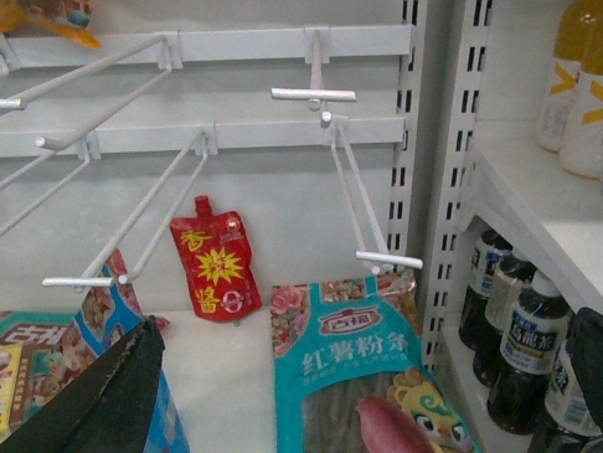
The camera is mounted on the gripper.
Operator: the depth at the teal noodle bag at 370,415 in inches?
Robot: About 18.7 inches
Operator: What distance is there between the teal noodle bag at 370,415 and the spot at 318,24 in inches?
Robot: About 15.8 inches
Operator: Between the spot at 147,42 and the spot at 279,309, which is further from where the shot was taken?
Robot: The spot at 279,309
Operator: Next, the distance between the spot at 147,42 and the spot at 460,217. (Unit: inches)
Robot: About 17.0 inches
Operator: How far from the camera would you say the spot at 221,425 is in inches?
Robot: About 21.0 inches
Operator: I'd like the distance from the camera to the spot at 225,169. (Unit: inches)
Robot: About 23.8 inches
